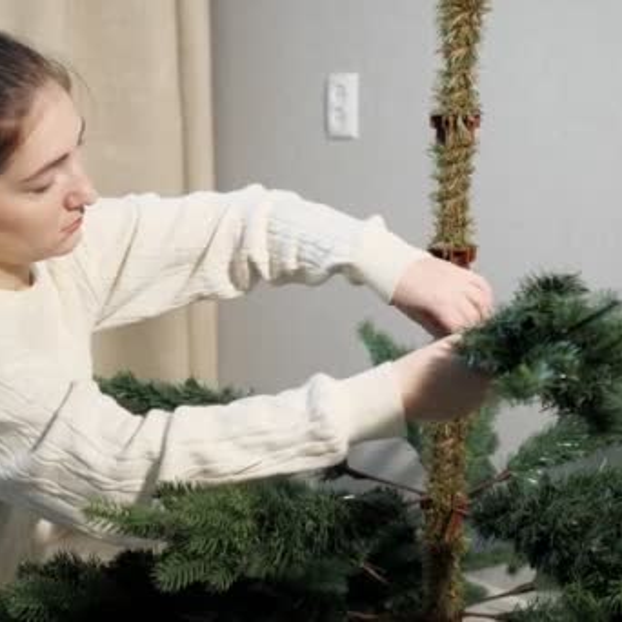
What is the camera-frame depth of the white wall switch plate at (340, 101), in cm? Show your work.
Edge pixels: (343, 72), (343, 139)
Actual size parallel to the image plane ≈ 10.1 cm
Size in pixels = 139 − 72 = 67 px
Focal length ≈ 1100 px
Depth = focal length × actual size ÷ size in pixels = 1100 × 10.1 ÷ 67 = 165.8 cm
